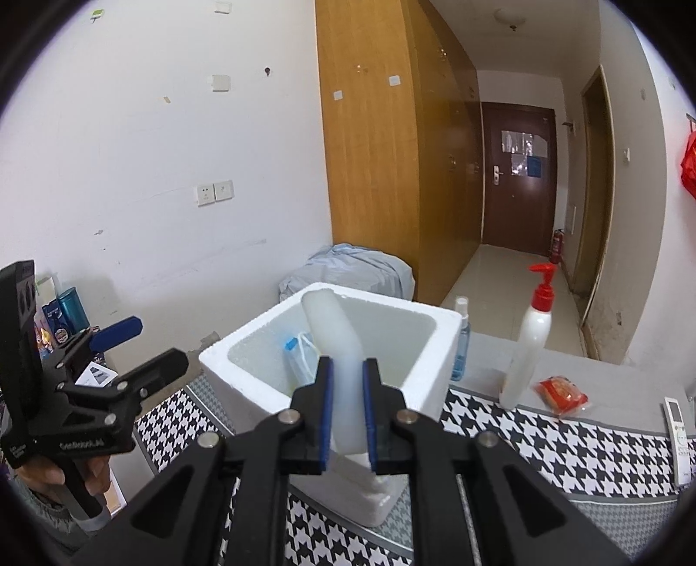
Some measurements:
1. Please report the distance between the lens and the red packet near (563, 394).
It's roughly 26.4 cm from the lens.
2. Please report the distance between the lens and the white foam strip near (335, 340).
It's roughly 13.9 cm from the lens.
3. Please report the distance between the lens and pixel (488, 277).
It's roughly 243.1 cm from the lens.
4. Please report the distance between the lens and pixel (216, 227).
It's roughly 102.7 cm from the lens.
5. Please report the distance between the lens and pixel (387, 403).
It's roughly 8.8 cm from the lens.
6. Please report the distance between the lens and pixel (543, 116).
It's roughly 209.8 cm from the lens.
